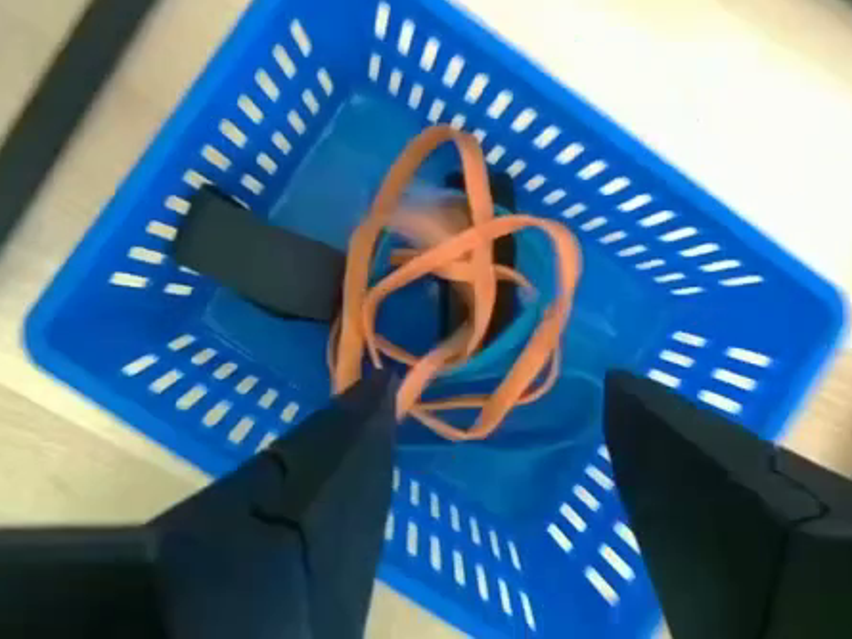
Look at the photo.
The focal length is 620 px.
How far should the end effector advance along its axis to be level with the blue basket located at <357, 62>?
approximately 0.088 metres

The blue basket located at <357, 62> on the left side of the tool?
yes

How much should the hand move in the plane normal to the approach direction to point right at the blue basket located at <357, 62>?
left by 0.036 metres; up by 0.055 metres

